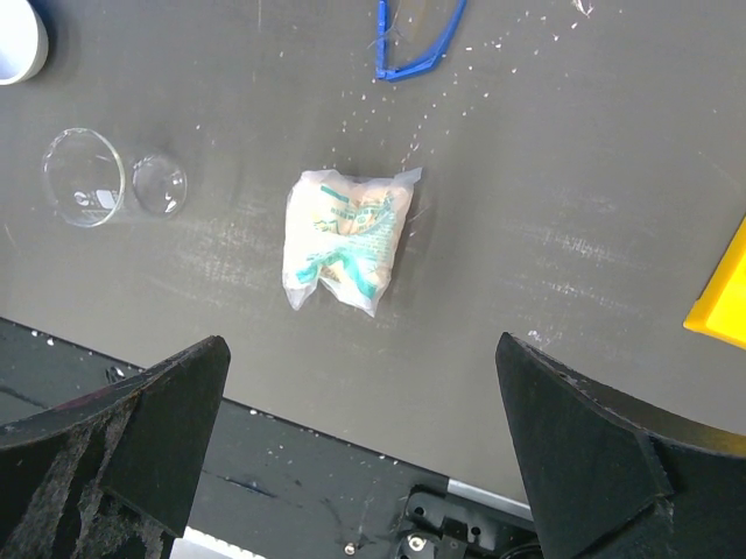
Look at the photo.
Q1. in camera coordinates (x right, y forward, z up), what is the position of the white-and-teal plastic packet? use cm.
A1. (-1.8, 28.5, 3.9)

